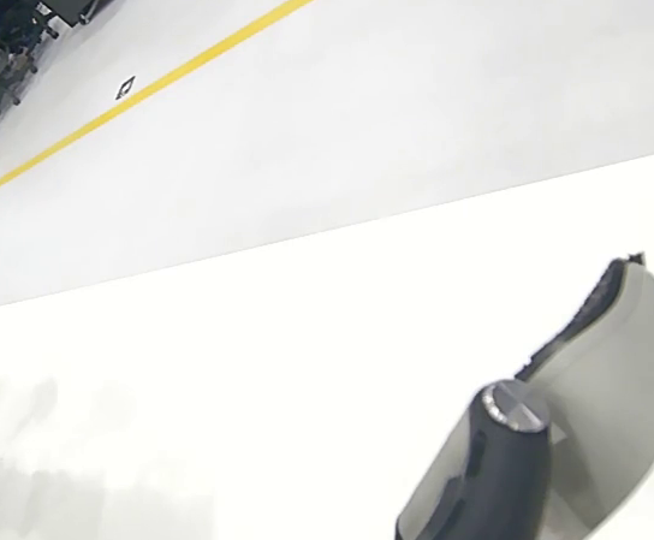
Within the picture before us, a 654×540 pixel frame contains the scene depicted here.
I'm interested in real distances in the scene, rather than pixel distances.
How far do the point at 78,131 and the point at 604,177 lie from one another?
2598mm

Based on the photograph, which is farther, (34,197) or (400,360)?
(34,197)

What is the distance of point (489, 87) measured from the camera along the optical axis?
1265 millimetres

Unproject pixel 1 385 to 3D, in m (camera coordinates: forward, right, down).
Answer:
(0.658, -0.401, 0.146)

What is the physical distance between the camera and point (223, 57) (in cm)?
204.9

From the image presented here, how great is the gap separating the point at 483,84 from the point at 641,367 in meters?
1.286

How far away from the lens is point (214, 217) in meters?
1.619

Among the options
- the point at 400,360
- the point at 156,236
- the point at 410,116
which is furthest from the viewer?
the point at 156,236

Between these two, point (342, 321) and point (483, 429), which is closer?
point (483, 429)

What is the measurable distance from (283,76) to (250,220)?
1.737 feet

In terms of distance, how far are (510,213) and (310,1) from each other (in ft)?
5.772

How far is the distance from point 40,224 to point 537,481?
2522mm

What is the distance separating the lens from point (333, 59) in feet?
5.431

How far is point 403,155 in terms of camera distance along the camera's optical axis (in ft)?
4.324

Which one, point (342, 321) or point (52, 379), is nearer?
point (342, 321)

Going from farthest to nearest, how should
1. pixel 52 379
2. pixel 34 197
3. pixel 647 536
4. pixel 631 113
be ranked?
pixel 34 197 → pixel 631 113 → pixel 52 379 → pixel 647 536

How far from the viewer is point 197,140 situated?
1.866 metres

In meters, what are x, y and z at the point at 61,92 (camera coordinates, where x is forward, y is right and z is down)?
(2.930, -1.467, -0.985)

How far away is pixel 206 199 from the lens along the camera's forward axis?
1686mm

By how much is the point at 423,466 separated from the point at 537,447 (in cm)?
25.7

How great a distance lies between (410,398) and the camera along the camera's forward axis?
34.5 centimetres

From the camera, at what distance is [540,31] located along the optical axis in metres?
1.252

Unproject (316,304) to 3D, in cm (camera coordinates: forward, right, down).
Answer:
(42.1, -0.9, 2.5)
